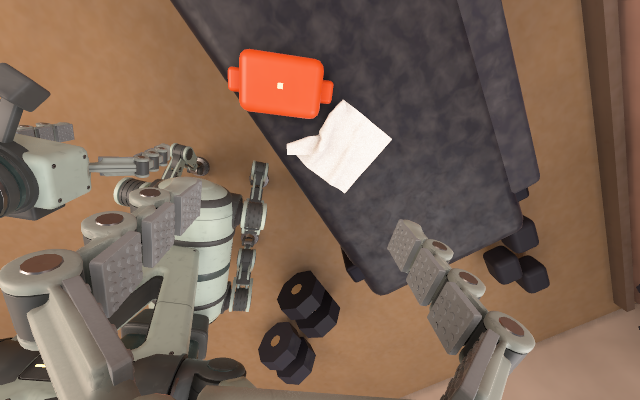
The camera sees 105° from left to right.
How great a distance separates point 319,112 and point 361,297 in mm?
1302

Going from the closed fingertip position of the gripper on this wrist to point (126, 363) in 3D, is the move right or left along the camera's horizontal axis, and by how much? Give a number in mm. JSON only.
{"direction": "left", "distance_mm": 29}

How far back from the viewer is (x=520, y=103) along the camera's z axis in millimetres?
657

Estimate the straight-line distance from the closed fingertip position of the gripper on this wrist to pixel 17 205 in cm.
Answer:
25.3

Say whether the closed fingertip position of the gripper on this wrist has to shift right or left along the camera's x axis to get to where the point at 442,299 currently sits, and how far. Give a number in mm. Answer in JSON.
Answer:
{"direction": "right", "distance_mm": 62}

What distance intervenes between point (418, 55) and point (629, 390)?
2.376 metres

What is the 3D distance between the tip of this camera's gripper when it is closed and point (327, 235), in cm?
124.5

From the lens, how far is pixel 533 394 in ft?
5.532

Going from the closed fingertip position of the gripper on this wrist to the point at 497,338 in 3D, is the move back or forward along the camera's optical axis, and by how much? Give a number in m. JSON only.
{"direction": "back", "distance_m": 0.068}

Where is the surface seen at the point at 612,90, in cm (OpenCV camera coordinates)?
(126.6, -47.4, 107.6)

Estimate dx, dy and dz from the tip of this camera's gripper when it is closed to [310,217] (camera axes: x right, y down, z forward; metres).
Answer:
(-0.040, 0.083, 1.177)

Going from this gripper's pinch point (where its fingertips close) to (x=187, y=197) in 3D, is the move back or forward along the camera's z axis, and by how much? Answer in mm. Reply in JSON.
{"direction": "back", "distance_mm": 28}

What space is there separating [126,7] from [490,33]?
120.8 centimetres

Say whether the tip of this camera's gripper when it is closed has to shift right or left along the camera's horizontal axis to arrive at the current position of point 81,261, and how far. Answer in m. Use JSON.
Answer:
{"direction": "left", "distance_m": 0.056}

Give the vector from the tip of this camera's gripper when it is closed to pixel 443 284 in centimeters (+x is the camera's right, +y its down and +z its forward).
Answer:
(6.6, 2.8, -3.6)

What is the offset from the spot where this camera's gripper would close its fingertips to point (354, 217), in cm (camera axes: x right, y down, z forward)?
(11.6, 4.3, 61.0)

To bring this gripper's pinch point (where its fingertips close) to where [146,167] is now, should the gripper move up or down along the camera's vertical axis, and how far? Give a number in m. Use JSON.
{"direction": "up", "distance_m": 0.049}

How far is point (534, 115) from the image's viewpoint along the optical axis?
1.180 metres

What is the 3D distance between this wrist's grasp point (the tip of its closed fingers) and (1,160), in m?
0.252

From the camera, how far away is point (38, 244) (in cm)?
128.8
